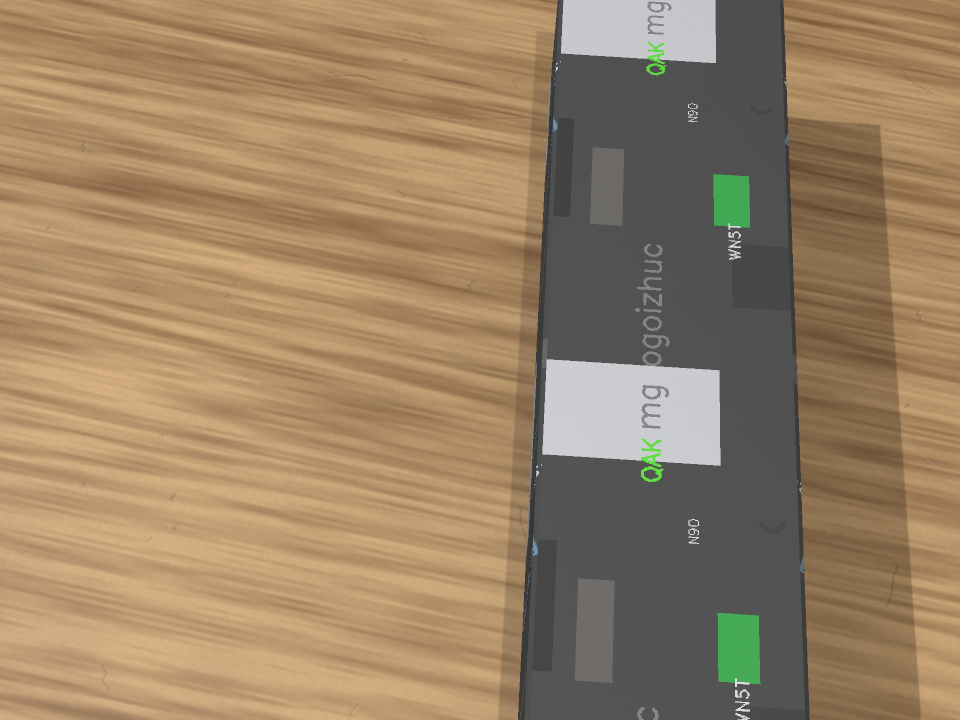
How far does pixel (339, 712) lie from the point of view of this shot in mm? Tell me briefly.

Roughly 324 millimeters.

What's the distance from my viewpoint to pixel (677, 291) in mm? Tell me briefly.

That's 325 millimeters.

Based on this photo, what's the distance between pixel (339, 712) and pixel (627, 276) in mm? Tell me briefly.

Best guess: 89 millimeters.

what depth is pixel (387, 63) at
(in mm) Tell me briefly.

I'd estimate 401 millimeters.

